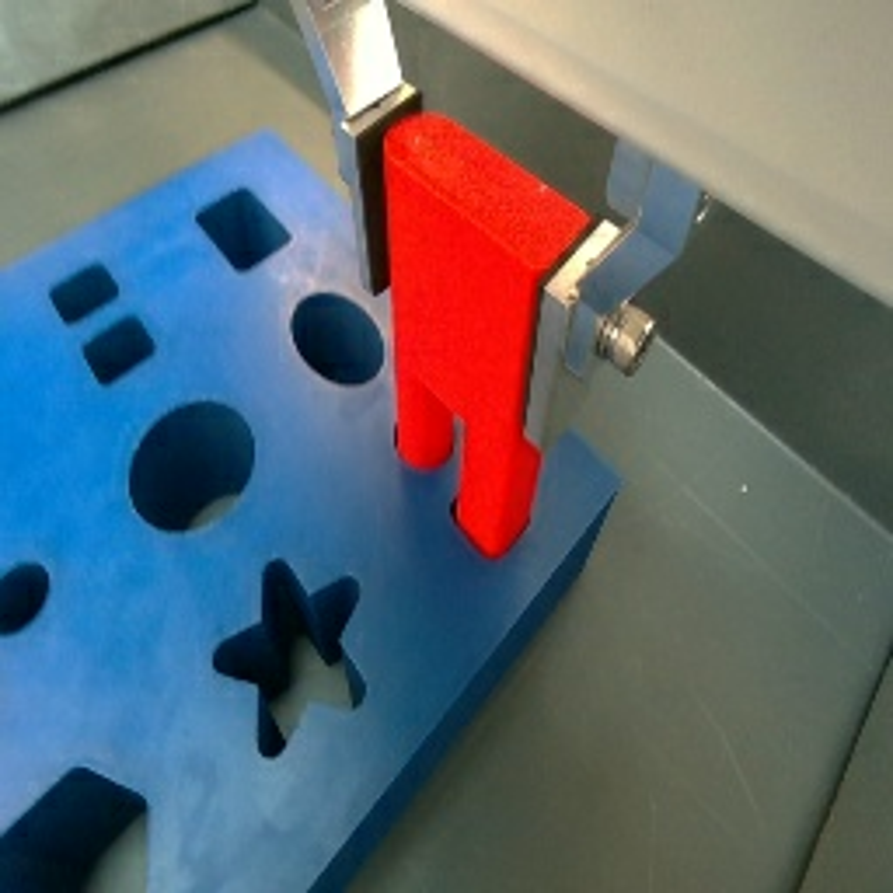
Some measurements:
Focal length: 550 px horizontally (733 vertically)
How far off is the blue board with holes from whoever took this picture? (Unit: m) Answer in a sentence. I'd say 0.167 m.
